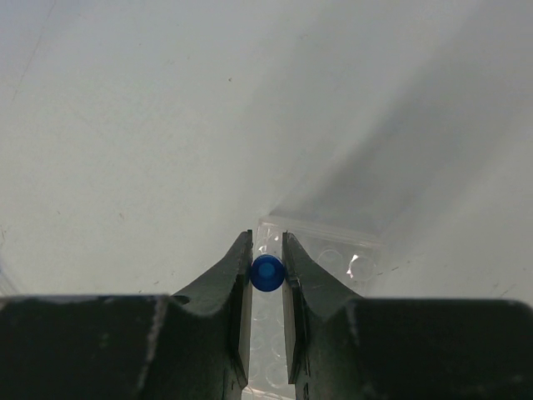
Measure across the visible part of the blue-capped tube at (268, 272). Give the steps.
Actual span ~ 1.2 cm
Edge pixels: (268, 254), (268, 292)
Apparent span = 292 - 254 = 38 px
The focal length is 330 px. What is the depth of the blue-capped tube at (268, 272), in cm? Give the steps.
Depth = focal length * actual span / apparent span = 330 * 1.2 / 38 = 10.4 cm
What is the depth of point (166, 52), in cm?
24.0
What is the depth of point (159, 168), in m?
0.243
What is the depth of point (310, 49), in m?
0.225
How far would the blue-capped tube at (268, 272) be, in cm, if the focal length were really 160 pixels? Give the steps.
Depth = focal length * actual span / apparent span = 160 * 1.2 / 38 = 5.1 cm
